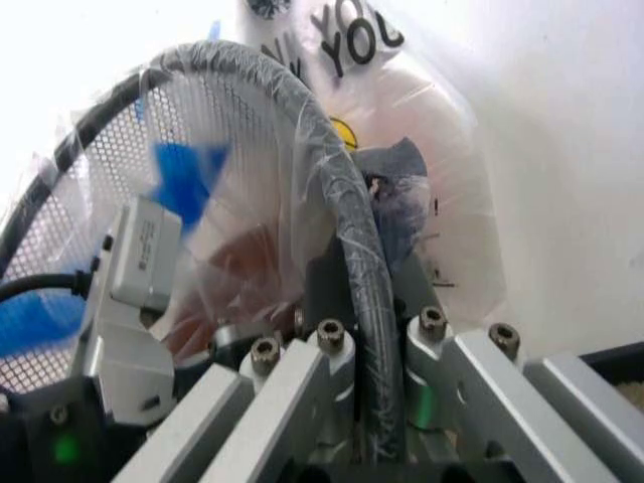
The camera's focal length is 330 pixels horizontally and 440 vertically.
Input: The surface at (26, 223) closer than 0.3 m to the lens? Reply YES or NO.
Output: YES
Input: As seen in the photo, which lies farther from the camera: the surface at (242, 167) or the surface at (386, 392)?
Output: surface at (242, 167)
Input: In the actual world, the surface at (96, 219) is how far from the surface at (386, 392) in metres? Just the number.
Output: 0.166
